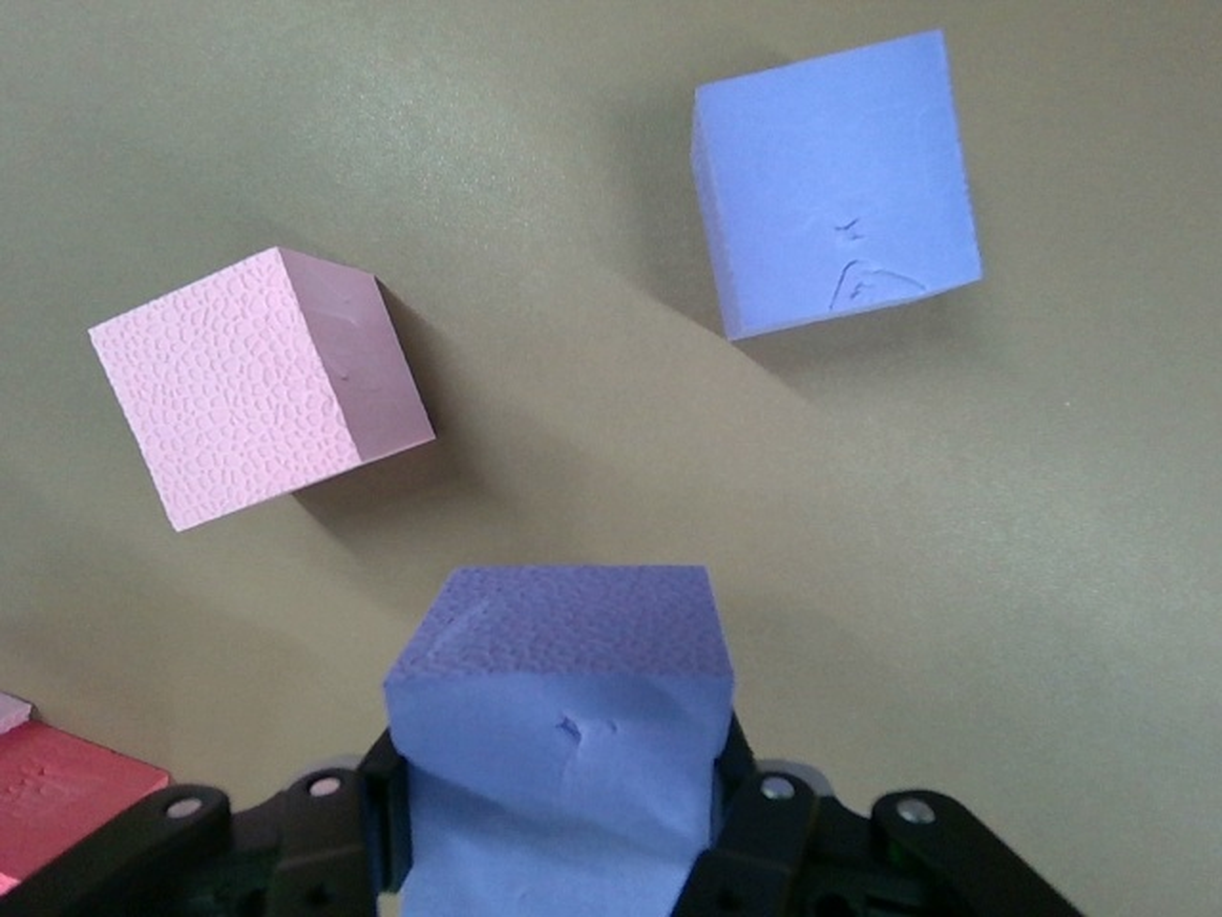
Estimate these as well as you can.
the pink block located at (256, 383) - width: 3.3 in
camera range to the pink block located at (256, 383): 7.7 in
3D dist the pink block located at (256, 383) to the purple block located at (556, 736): 5.1 in
